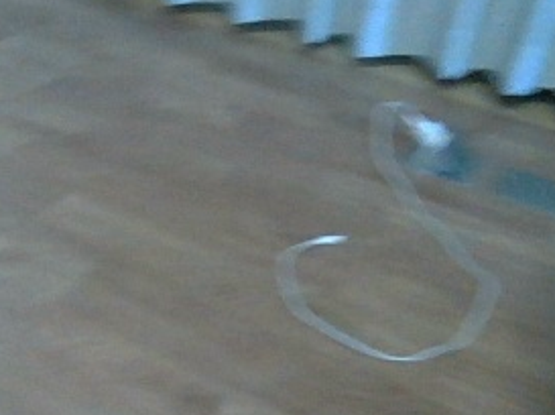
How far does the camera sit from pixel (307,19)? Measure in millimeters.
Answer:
It's roughly 1832 millimeters from the lens.
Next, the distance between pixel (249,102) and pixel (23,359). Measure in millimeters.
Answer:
About 824 millimeters.
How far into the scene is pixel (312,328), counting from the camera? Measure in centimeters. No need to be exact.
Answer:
I'd estimate 100 centimeters.
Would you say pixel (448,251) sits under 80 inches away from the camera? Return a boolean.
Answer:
true
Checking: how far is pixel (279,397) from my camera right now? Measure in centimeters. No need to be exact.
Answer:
About 89 centimeters from the camera.
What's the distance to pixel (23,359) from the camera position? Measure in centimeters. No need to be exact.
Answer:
Looks like 86 centimeters.
